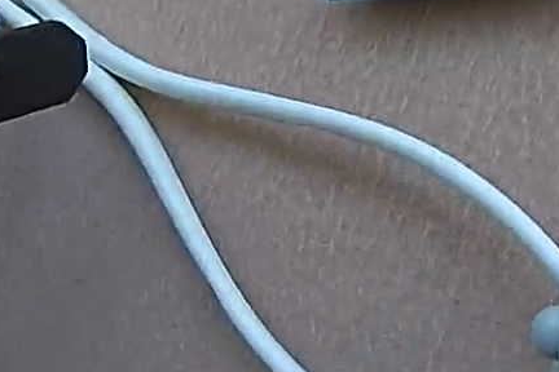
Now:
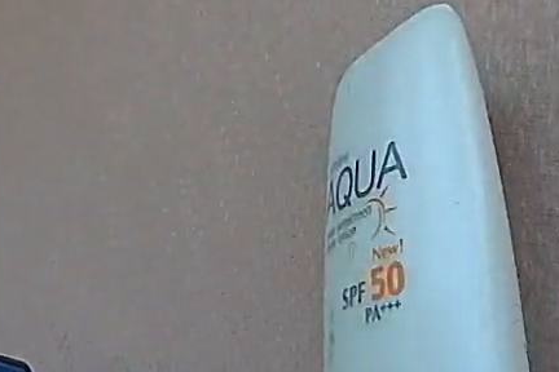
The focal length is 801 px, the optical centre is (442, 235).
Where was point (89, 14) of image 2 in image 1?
out of view
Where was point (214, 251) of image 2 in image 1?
out of view
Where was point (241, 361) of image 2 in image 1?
out of view
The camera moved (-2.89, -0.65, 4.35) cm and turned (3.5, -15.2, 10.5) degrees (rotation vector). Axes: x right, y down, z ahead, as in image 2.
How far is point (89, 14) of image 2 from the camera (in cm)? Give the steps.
Same point in image 1: out of view, so can't triangulate
Depth ≈ 26.5 cm
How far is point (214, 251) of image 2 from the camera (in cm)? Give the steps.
Same point in image 1: out of view, so can't triangulate
Depth ≈ 19.8 cm
